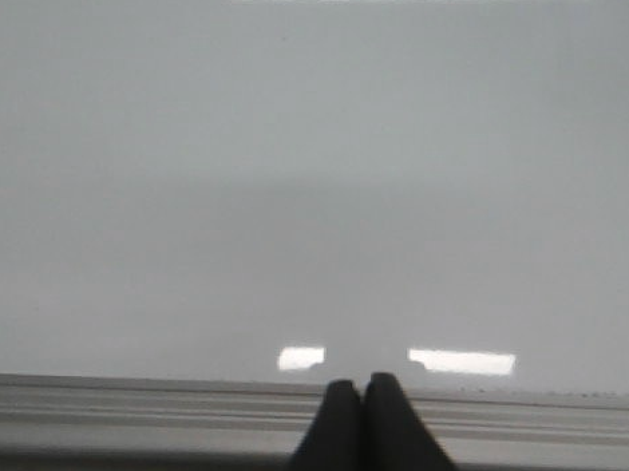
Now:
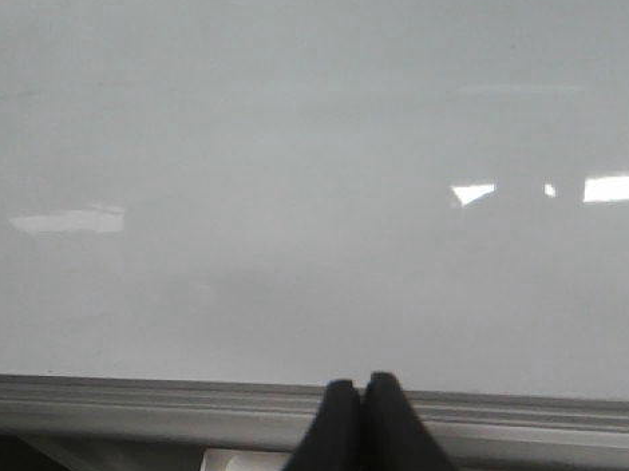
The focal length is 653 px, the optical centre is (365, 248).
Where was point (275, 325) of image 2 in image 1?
[7, 314]
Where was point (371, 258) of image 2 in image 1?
[134, 248]
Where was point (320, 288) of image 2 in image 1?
[70, 275]
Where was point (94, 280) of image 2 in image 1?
out of view
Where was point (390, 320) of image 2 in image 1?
[145, 313]
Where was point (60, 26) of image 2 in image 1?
out of view
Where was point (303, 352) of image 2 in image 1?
[35, 342]
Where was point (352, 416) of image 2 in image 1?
on the gripper
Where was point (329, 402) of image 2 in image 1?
on the gripper
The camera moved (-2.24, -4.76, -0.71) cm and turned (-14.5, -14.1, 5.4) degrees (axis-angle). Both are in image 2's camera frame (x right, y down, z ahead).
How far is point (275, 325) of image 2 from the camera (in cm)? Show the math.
Same point in image 1: (7, 314)
Lens distortion: small
With the camera's turn undone = (7, 314) rotated by (14.5, 14.1, -5.4) degrees = (194, 172)
Parallax in y = 172 - 325 = -153 px
Pixels from centre = 172 - 248 = -76 px
Depth = (focal length * move down - pixels from centre * move ahead) / parallax = (653 * (-4.76) - (-76) * (-0.71)) / (-153) = (-3108.28 - 53.96) / (-153) = -3162.24 / (-153) = 20.7 cm
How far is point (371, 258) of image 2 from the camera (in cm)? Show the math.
Same point in image 1: (134, 248)
Lens distortion: small
With the camera's turn undone = (134, 248) rotated by (14.5, 14.1, -5.4) degrees = (293, 97)
Parallax in y = 97 - 258 = -161 px
Pixels from centre = 97 - 248 = -151 px
Depth = (focal length * move down - pixels from centre * move ahead) / parallax = (653 * (-4.76) - (-151) * (-0.71)) / (-161) = (-3108.28 - 107.21) / (-161) = -3215.49 / (-161) = 20.0 cm
